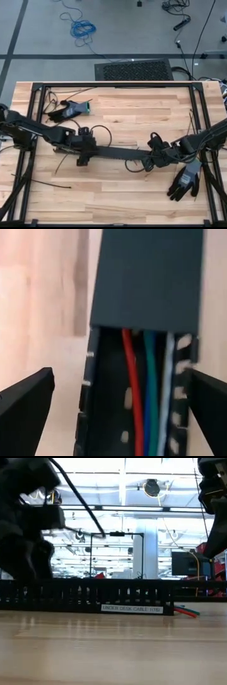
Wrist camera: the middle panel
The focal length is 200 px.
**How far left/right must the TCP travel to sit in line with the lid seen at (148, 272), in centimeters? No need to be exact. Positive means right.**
+1

